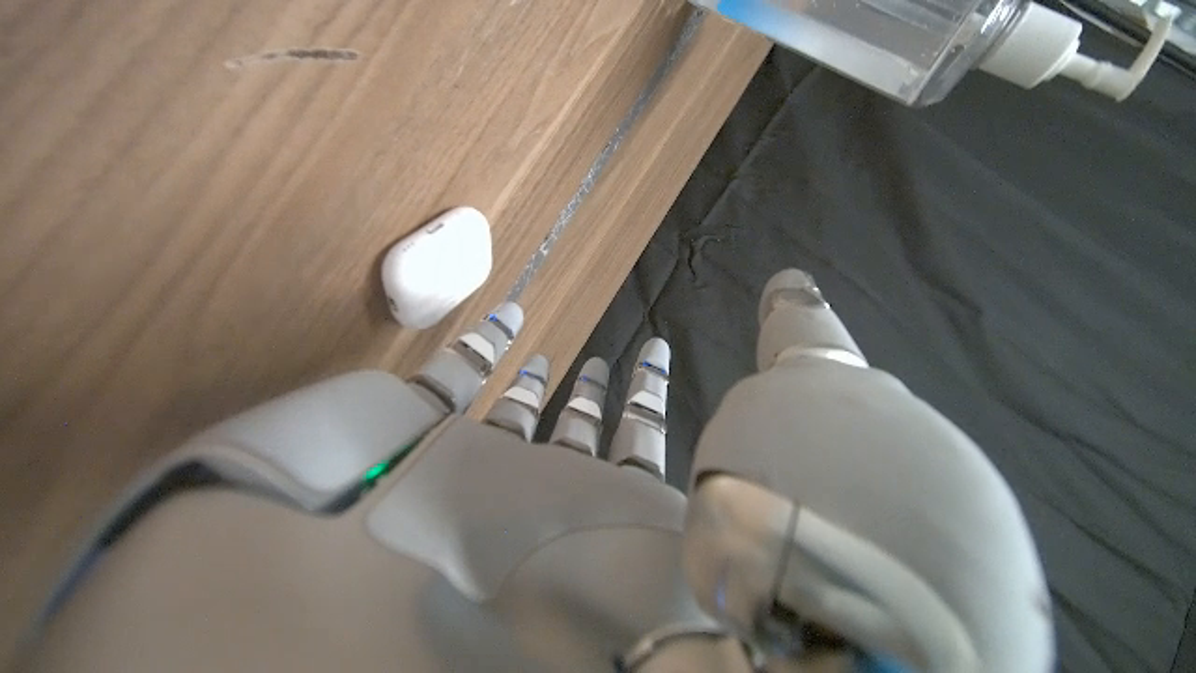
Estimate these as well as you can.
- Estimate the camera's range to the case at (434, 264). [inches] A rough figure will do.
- Maybe 8 inches.
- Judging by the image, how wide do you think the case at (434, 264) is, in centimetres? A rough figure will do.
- 4 centimetres, roughly.
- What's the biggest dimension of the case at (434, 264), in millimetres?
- Roughly 60 millimetres at its longest.
